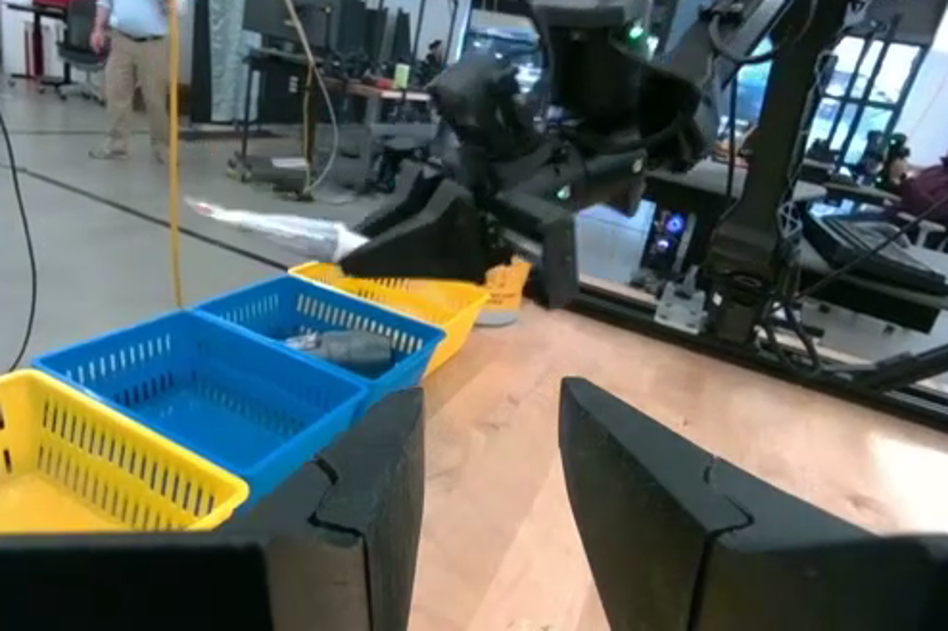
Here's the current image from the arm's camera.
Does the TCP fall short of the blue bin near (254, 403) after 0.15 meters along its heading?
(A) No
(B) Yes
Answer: B
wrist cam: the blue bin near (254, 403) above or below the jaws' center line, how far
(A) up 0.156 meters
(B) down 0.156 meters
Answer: B
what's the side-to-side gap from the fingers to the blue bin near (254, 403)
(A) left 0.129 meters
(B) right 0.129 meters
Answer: A
